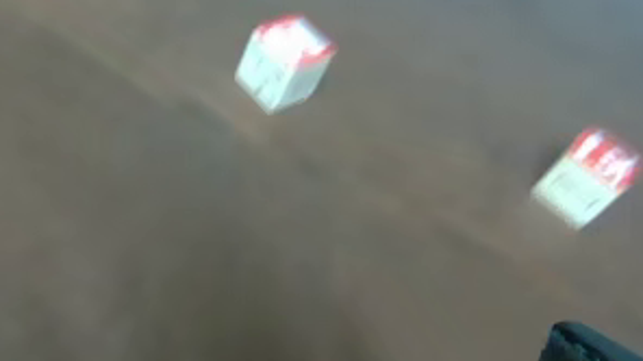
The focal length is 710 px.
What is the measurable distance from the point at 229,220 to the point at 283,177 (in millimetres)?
38

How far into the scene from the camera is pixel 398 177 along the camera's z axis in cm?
34.9

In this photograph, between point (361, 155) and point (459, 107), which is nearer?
point (361, 155)

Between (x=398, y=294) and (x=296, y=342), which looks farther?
(x=398, y=294)

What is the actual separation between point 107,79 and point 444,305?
177 mm

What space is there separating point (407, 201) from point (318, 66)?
7.5 cm

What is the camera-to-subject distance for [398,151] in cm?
36.0

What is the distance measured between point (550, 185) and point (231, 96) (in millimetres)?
166

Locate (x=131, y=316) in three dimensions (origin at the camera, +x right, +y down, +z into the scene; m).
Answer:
(-0.068, 0.048, 0.249)

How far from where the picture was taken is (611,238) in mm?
381

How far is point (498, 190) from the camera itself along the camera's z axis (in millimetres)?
371

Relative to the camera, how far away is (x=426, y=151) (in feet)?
1.210

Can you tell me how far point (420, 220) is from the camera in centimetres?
33.6

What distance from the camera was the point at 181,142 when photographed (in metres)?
0.308

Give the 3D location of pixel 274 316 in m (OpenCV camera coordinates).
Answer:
(-0.019, 0.051, 0.274)

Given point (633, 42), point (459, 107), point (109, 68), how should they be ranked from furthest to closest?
point (633, 42)
point (459, 107)
point (109, 68)

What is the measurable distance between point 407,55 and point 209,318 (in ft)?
0.711

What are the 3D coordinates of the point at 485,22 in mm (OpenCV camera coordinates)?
(105, -103, 473)

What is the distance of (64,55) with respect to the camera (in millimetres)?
311

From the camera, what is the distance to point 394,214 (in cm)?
33.2

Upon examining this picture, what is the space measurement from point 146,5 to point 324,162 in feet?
0.411

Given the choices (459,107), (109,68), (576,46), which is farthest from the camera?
(576,46)

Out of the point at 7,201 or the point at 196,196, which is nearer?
the point at 7,201
